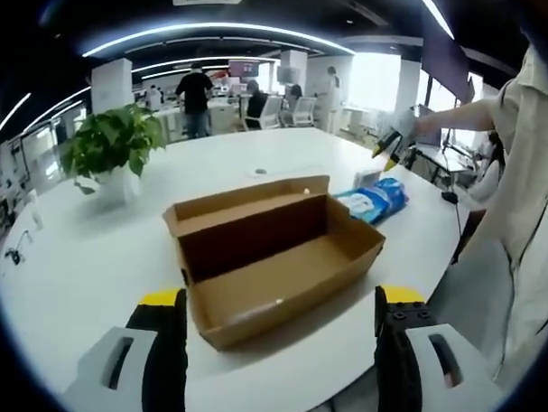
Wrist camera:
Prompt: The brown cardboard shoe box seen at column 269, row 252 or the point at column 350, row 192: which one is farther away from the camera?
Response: The point at column 350, row 192, it's more distant.

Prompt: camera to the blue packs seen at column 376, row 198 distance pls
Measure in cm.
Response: About 46.1 cm.

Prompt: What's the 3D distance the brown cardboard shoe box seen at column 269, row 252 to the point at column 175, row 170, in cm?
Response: I get 52.2 cm.

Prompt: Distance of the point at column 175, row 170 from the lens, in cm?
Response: About 65.0 cm.

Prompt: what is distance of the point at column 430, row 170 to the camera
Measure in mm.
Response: Approximately 1751 mm.

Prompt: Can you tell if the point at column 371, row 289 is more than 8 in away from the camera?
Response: yep

